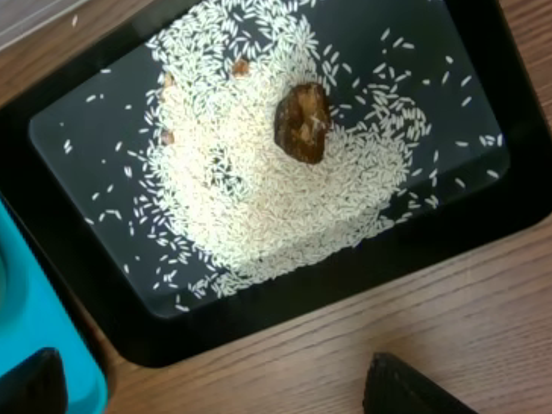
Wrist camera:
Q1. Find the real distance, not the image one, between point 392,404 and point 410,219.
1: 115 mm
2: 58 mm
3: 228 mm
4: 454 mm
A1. 3: 228 mm

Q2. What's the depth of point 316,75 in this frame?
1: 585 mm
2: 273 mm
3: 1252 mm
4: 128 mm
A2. 2: 273 mm

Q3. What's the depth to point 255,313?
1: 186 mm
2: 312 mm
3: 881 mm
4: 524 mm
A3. 2: 312 mm

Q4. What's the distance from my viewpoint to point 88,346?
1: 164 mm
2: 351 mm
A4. 2: 351 mm

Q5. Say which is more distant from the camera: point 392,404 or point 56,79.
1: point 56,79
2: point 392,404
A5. 1: point 56,79

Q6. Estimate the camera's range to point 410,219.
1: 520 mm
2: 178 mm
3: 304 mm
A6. 3: 304 mm

